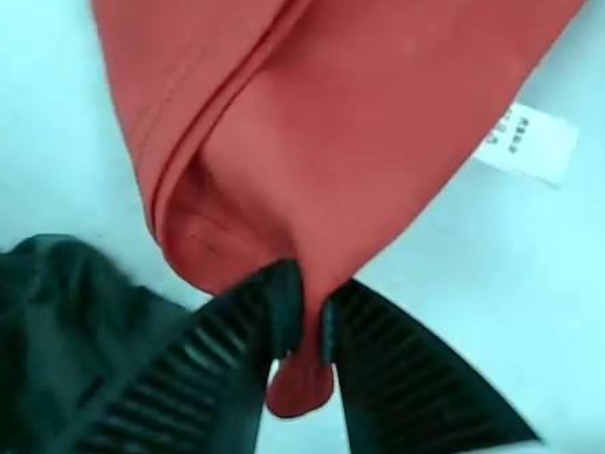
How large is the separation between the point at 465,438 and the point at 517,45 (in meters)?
0.11

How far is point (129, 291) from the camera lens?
21.6 centimetres

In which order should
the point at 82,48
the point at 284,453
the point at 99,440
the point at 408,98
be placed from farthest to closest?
the point at 284,453 > the point at 82,48 > the point at 408,98 > the point at 99,440

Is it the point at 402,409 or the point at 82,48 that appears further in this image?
the point at 82,48

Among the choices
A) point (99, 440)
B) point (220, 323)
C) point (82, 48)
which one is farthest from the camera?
point (82, 48)

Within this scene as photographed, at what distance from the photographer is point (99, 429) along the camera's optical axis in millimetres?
87

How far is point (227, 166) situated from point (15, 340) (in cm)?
10.6

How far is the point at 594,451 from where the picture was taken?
0.705 ft

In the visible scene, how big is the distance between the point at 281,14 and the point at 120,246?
4.12 inches

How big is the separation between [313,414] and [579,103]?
14.1cm

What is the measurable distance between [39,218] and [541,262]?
0.555 feet

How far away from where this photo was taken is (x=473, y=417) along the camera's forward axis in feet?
0.28

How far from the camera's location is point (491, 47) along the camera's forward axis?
154mm

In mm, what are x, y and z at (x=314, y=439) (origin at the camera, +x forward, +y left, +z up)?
(236, -5, -79)

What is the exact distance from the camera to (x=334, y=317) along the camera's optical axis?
0.398ft

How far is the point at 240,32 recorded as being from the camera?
157 mm

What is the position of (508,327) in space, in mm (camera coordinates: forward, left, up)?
(204, -68, -33)

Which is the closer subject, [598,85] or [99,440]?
[99,440]

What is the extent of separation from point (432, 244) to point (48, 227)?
0.13 meters

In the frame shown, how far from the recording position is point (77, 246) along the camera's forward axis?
21.0cm

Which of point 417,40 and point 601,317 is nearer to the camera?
point 417,40

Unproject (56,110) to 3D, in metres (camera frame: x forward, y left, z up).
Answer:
(0.204, 0.079, 0.038)

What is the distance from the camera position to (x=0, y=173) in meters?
0.22
